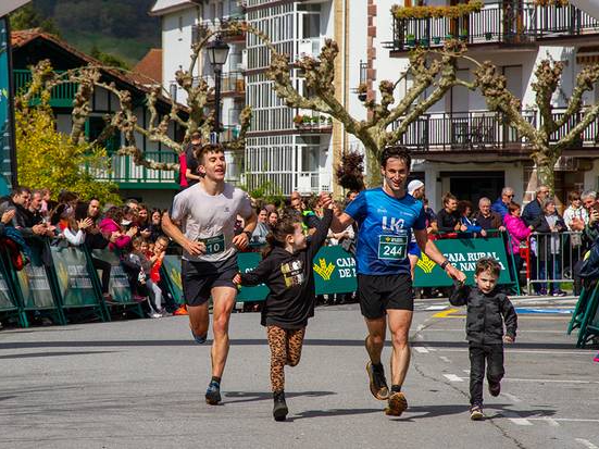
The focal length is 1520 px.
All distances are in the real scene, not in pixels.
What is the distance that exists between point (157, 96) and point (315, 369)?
165 feet

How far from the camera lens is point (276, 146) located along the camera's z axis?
242ft

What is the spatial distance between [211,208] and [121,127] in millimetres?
43396

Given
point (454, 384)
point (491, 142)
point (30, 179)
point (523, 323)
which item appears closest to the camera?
point (454, 384)

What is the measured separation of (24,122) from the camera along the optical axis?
48.1 metres

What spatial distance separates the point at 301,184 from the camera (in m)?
70.8

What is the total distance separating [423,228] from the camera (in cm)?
1154

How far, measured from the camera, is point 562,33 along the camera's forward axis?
170ft

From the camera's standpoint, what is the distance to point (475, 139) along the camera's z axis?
55247 mm

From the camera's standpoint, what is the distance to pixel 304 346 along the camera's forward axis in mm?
16985

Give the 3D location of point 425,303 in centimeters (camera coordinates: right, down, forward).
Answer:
(218, 137, 2637)

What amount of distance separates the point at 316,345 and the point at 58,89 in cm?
5647

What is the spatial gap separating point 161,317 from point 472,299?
12420 mm

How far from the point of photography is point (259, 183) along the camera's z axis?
74.4 m

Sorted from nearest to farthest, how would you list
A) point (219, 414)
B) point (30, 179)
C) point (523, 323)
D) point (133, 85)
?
point (219, 414) → point (523, 323) → point (30, 179) → point (133, 85)

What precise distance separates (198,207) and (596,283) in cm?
707

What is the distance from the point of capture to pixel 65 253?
71.2 ft

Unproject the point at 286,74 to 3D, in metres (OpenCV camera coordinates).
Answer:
(-0.38, -4.32, 43.81)

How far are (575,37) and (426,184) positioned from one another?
9.69m

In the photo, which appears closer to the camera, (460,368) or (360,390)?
(360,390)

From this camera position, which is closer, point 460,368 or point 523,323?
point 460,368

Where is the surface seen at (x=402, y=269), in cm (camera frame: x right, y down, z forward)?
(77, 33, 1134)

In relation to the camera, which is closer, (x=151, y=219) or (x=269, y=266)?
(x=269, y=266)
